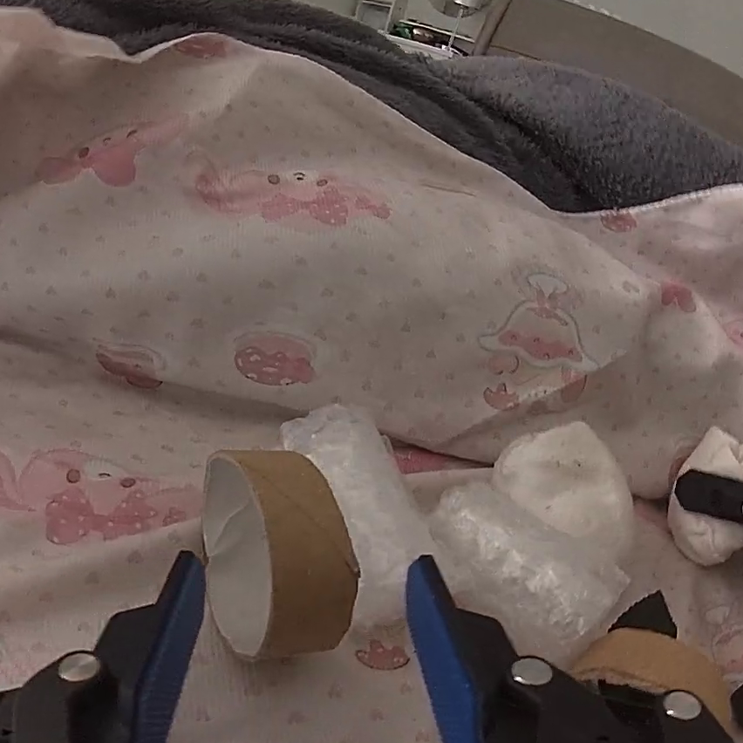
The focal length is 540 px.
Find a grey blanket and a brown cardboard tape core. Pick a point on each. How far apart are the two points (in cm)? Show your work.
Grey blanket: at (569, 106), depth ≈ 26.3 cm
Brown cardboard tape core: at (282, 551), depth ≈ 11.1 cm
Offset in the image plane ≈ 28.8 cm
Depth offset = 26.3 − 11.1 = 15.2 cm
Distance = √(offset in the image plane² + depth offset²) = √(28.8² + 15.2²) = 32.6 cm
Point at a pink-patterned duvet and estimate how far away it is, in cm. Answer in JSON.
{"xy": [3, 394], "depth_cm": 18.3}
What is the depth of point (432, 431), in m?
0.21
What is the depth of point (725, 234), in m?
0.21
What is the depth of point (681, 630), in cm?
16.4
